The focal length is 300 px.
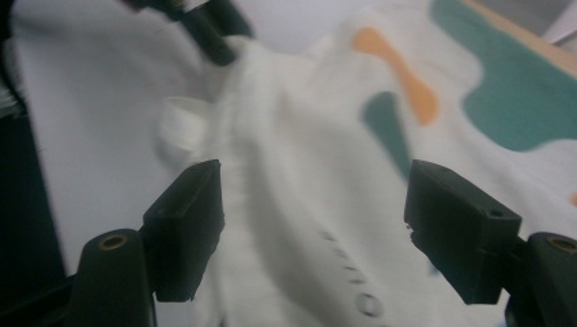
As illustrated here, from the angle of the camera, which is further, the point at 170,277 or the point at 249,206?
the point at 249,206

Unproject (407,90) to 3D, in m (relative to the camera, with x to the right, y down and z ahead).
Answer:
(0.096, -0.058, 0.238)

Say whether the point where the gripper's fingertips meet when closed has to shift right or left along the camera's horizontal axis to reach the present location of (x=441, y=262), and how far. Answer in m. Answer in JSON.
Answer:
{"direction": "right", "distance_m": 0.034}

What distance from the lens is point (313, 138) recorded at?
0.167m

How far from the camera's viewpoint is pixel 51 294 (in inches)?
6.18

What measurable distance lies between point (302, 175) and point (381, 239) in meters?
0.051

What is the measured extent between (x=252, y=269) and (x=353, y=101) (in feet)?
0.364

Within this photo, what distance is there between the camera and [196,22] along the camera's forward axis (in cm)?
18.9

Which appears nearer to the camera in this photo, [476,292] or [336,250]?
[476,292]

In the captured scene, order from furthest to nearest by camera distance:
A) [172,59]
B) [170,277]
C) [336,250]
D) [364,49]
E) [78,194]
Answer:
1. [172,59]
2. [364,49]
3. [78,194]
4. [336,250]
5. [170,277]

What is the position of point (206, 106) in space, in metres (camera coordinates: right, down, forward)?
(-0.062, -0.043, 0.225)

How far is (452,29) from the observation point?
25.6 cm

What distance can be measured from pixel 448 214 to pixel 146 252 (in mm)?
77

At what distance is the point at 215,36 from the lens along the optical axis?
0.193m

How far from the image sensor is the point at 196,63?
0.910 feet

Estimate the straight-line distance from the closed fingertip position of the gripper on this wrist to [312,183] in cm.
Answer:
4.4

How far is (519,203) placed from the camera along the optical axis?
185mm

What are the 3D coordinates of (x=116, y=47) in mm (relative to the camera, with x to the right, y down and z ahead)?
(-162, -109, 277)

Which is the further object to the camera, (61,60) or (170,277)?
(61,60)

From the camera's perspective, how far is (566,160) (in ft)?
0.646

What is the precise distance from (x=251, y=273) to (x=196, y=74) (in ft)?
0.645

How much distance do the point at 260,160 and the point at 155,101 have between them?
0.147 m

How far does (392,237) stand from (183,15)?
18.0 centimetres

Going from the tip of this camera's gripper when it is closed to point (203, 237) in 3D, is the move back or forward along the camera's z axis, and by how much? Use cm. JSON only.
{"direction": "back", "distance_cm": 3.2}

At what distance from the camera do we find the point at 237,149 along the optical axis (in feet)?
0.490

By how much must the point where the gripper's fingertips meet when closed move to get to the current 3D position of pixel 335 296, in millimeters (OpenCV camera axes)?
(11, 48, 9)

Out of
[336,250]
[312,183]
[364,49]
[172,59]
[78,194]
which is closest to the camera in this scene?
[336,250]
